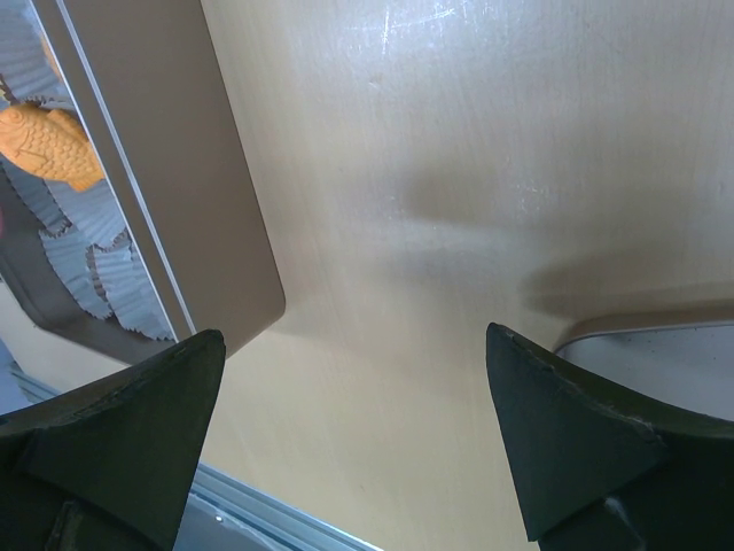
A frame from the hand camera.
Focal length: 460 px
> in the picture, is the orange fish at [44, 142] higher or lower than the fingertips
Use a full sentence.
In the picture, the orange fish at [44, 142] appears higher than the fingertips.
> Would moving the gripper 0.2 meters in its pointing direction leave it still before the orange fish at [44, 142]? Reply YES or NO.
NO
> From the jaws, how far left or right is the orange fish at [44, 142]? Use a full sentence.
Relative to the jaws, the side-to-side position of the orange fish at [44, 142] is 0.152 meters left.
